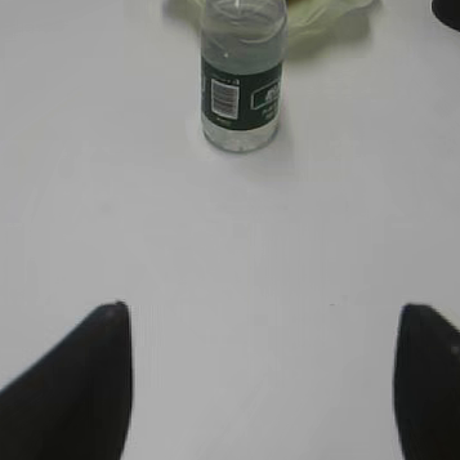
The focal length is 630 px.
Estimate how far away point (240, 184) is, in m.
0.446
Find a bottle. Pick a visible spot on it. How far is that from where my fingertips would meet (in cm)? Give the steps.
Where the fingertips would meet: at (262, 367), depth ≈ 12.0 cm
Bottle: at (245, 9), depth ≈ 38.7 cm
Ahead = object depth - fingertip depth = 38.7 - 12.0 = 26.7 cm
Right of the fingertips ≈ -0.4 cm
Down from the fingertips ≈ -14.0 cm
Total distance = sqrt(ahead^2 + right^2 + down^2) = sqrt(26.7^2 + (-0.4)^2 + (-14.0)^2) = 30.2 cm
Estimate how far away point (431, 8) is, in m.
0.616
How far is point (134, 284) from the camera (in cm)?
38.8
